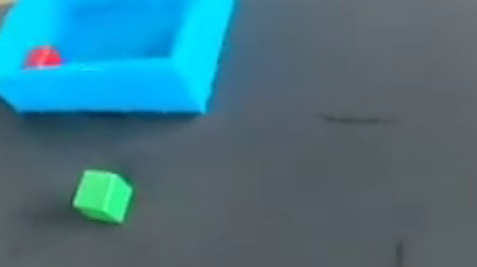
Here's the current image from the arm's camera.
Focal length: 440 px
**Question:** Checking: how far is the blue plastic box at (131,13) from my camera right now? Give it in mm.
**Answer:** 455mm

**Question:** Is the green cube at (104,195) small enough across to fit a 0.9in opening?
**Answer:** no

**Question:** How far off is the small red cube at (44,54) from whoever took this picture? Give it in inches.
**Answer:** 16.7in

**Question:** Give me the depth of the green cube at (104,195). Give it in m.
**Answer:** 0.322m

